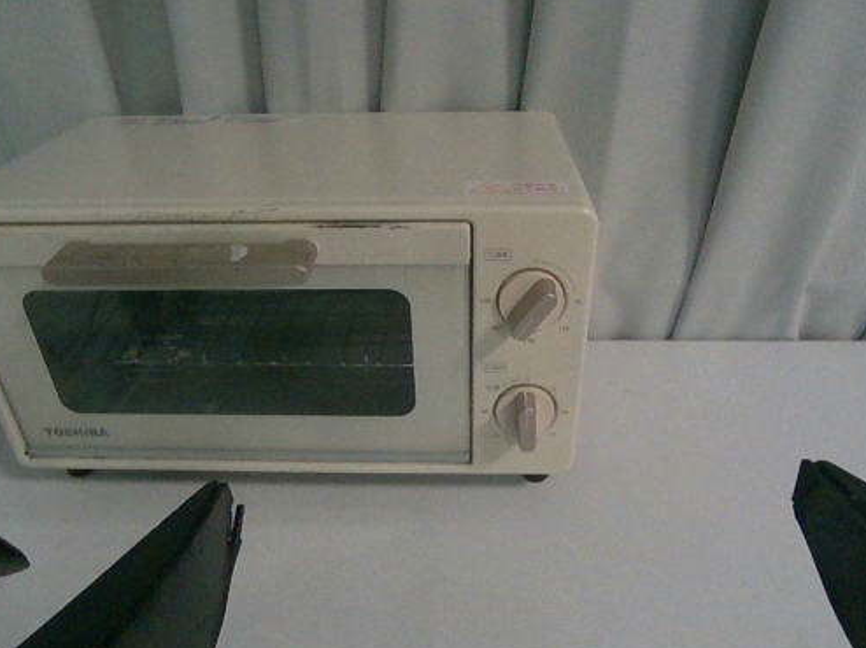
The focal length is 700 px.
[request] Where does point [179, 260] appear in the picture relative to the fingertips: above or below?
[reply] In the picture, point [179, 260] is above the fingertips.
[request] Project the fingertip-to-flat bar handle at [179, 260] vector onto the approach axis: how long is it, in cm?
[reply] 24.6 centimeters along the approach axis.
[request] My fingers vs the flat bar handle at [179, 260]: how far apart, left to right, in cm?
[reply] Roughly 13.6 centimeters to the left.
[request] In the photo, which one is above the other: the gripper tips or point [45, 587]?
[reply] In the photo, the gripper tips are above point [45, 587].
